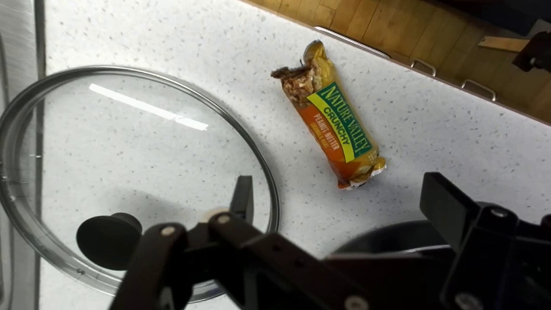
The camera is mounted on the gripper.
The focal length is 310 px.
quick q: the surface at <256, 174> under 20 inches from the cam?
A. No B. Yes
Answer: B.
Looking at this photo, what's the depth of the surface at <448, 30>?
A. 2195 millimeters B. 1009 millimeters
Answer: B.
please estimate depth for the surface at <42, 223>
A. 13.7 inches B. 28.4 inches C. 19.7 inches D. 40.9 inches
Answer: A.
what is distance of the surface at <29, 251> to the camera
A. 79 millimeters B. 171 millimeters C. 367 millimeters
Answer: C.
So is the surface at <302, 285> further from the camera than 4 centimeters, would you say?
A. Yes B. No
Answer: A.
